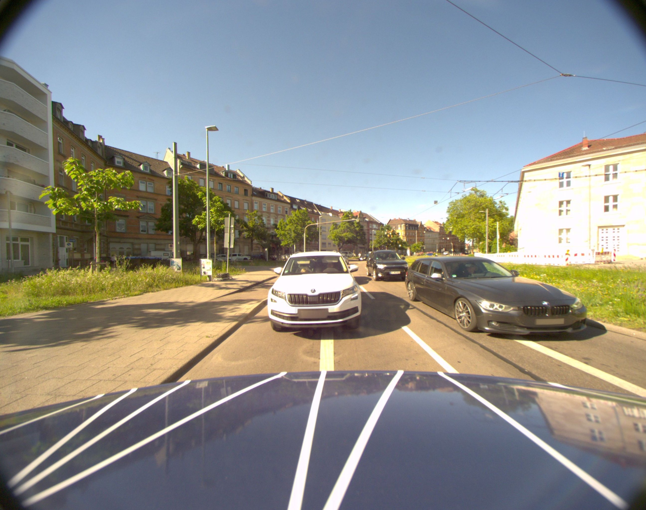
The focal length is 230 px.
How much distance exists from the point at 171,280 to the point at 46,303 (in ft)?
12.4

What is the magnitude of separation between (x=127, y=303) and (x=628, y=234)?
44283 millimetres

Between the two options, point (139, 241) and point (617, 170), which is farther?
point (139, 241)

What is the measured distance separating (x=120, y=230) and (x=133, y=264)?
81.1ft

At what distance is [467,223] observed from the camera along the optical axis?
5496cm

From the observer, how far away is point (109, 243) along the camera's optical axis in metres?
35.8

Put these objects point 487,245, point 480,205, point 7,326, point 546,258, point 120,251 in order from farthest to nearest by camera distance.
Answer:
point 480,205
point 487,245
point 120,251
point 546,258
point 7,326

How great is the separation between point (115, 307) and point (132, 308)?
0.51 m

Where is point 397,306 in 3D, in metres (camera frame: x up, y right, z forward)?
(-1.51, 2.25, 6.99)

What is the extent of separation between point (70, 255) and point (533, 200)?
58232mm

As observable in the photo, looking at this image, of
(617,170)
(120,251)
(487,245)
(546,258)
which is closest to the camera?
(546,258)

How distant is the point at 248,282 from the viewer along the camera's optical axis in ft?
43.7

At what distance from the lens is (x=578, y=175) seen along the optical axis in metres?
27.5

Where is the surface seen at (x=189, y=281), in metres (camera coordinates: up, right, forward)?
(-1.20, -6.83, 11.52)

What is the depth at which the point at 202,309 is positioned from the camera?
271 inches

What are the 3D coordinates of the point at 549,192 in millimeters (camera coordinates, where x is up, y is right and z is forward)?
(8389, 28902, 29166)

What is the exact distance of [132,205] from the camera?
10.5 meters

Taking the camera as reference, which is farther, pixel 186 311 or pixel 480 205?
pixel 480 205

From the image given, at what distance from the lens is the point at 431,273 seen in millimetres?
5979

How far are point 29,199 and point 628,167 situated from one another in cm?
6176

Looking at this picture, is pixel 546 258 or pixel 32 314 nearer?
pixel 32 314

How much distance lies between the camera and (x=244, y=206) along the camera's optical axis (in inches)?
2144

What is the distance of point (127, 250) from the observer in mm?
37768
